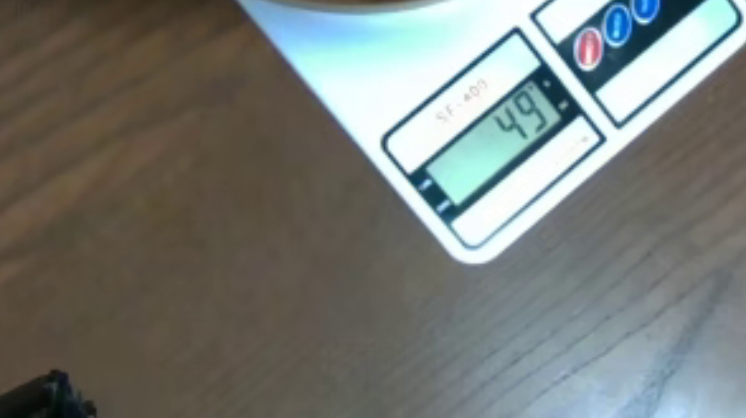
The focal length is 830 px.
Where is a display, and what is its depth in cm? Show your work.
Location: (521, 120)
Endpoints: (442, 186), (547, 98)
Size in the image = sqrt((547 - 442)^2 + (186 - 98)^2) = 137 px
Actual size ≈ 5.1 cm
Distance = focal length * actual size / size in the image = 830 * 5.1 / 137 = 30.9 cm
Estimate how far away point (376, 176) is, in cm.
32.1
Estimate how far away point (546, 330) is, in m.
0.32
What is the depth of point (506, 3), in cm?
30.9
